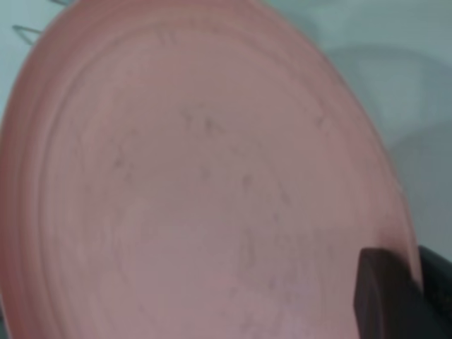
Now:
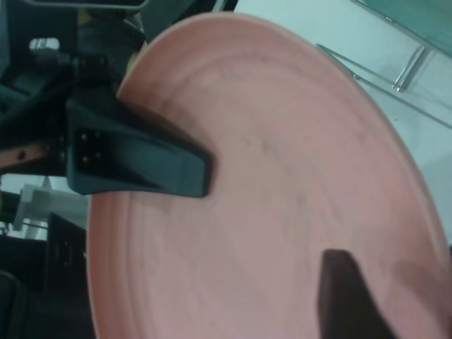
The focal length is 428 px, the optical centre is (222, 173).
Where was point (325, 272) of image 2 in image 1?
on the gripper
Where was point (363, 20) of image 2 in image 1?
out of view
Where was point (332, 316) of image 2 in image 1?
on the gripper
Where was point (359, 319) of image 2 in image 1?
on the gripper
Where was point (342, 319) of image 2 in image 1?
on the gripper
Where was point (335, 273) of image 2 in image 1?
on the gripper
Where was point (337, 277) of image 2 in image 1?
on the gripper
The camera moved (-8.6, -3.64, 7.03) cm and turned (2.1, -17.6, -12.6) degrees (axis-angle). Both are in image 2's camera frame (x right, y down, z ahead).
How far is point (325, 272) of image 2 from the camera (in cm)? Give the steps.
Match in image 1: it moves with the camera, so can't triangulate
Depth ≈ 11.6 cm
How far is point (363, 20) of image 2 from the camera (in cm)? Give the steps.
Match in image 1: out of view, so can't triangulate
Depth ≈ 40.1 cm
